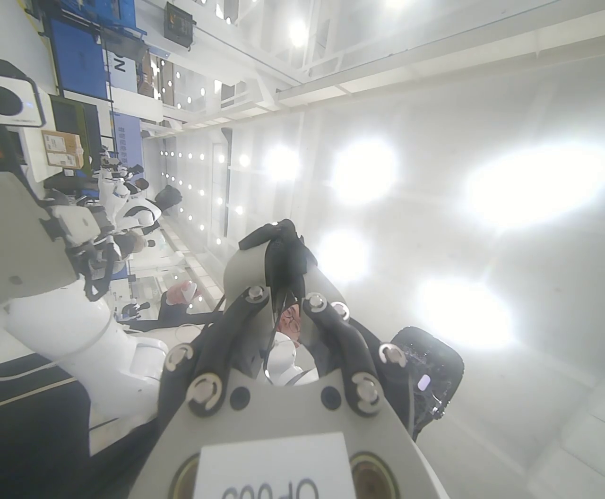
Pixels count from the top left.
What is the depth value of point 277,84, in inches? ~202.1 in
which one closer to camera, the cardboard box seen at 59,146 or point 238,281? Point 238,281
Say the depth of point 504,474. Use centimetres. ~293.0 cm
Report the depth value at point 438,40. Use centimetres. ~289.2 cm
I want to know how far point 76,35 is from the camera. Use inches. ~149.4 in
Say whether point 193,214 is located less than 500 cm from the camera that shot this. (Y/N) N
